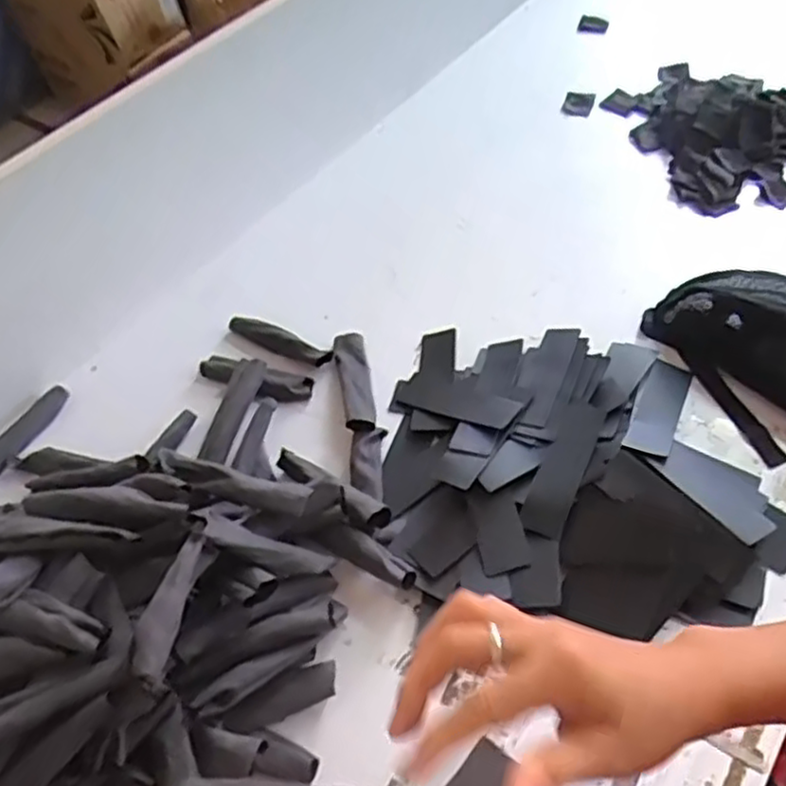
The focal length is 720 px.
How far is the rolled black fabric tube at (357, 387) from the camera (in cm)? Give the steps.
Opposite edges: (345, 333), (365, 431)
Physical size: about 11.6 cm
Size in the image = sqrt((365 - 345)^2 + (431 - 333)^2) = 100 px
Distance from the camera = focal length * physical size / size in the image = 720 * 11.6 / 100 = 83.5 cm
